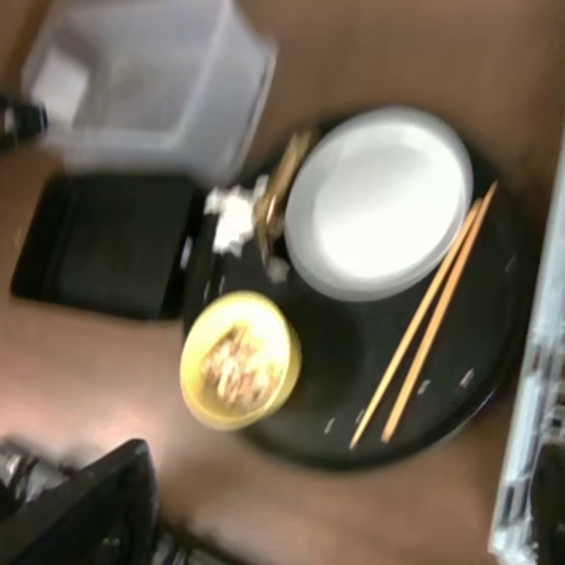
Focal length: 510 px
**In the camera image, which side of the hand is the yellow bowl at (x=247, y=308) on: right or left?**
left

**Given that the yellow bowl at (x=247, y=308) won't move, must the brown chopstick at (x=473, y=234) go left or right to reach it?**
left

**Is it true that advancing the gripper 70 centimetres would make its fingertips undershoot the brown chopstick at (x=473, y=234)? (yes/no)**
no

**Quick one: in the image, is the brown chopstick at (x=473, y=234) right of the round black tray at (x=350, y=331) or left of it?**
right

